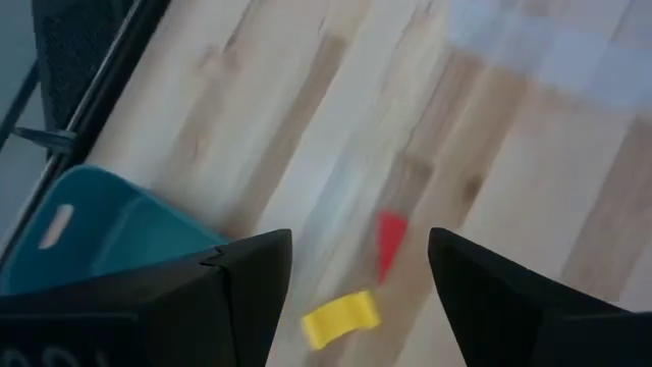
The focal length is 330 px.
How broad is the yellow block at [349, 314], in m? approximately 0.029 m
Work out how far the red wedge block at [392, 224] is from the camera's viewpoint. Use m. approximately 0.304 m
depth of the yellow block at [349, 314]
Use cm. approximately 28.2 cm
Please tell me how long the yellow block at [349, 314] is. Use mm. approximately 62 mm
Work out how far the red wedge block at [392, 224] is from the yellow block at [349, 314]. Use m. approximately 0.087 m
